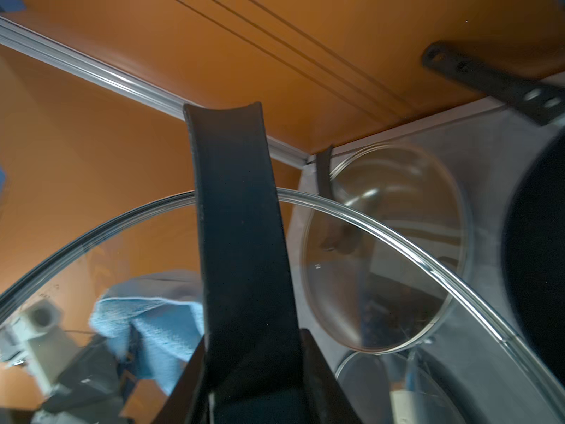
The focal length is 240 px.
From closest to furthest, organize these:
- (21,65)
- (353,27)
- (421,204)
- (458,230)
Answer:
1. (458,230)
2. (353,27)
3. (421,204)
4. (21,65)

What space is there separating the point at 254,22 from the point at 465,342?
1.683 feet

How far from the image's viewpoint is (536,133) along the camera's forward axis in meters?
0.33

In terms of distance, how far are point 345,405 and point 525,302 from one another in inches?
13.01

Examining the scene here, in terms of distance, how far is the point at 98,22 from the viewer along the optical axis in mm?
434

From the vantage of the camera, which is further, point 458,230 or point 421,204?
point 421,204

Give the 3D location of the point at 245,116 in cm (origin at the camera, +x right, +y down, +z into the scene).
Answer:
(-1.7, -4.0, 10.5)

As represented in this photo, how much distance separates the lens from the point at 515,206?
0.32m

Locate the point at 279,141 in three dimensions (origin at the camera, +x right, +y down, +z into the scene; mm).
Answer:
(-14, -222, 794)

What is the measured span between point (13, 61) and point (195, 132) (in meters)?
0.79

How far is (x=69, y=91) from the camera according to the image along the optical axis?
0.55 metres

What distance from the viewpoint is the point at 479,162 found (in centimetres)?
37.2

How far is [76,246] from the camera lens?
14.1 cm

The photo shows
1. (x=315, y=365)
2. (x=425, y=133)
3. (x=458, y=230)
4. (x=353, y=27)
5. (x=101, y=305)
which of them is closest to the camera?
(x=315, y=365)

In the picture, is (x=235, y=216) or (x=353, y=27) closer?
(x=235, y=216)

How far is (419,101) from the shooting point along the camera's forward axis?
46.0 cm

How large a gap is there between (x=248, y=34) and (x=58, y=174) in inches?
22.52

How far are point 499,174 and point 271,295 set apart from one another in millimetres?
396

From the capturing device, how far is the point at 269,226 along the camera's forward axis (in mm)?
92

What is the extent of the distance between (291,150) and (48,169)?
687 millimetres

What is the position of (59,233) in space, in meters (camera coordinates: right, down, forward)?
(-0.576, 0.052, 0.552)

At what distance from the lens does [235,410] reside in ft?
0.25

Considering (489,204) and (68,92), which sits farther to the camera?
(68,92)
